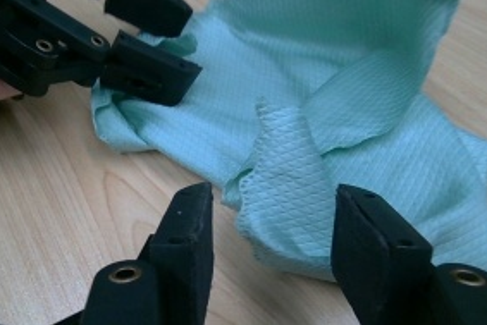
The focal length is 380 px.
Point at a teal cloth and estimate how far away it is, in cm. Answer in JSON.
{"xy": [291, 128], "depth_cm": 10.8}
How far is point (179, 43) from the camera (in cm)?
19.7
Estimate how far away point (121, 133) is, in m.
0.161
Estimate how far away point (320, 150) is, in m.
0.148
